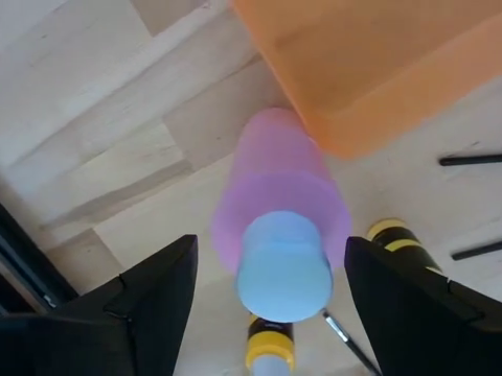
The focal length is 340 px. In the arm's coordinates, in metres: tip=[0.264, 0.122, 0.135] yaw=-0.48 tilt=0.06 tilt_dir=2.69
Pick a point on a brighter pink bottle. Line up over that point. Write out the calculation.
Brighter pink bottle: pixel (281, 219)
Going straight down, the gripper lands at: (270, 250)
Offset right in the picture ≈ 0.002 m
Offset up in the picture ≈ 0.013 m
Picture right, in the arm's axes = (cos(yaw), sin(yaw)) = (cos(-0.48), sin(-0.48)) = (0.887, -0.462)
Picture up, in the arm's axes = (-sin(yaw), cos(yaw)) = (0.462, 0.887)
Move = offset right × picture right + offset up × picture up = 0.002 × (0.887, -0.462) + 0.013 × (0.462, 0.887) = (0.008, 0.011) m
Goal = tip + move = (0.264, 0.122) + (0.008, 0.011) = (0.272, 0.133) m
Distance to move = √(0.008² + 0.011²) = 0.014 m
Lined up before moving (within 0.02 m)? 0.014 < 0.02, so yes
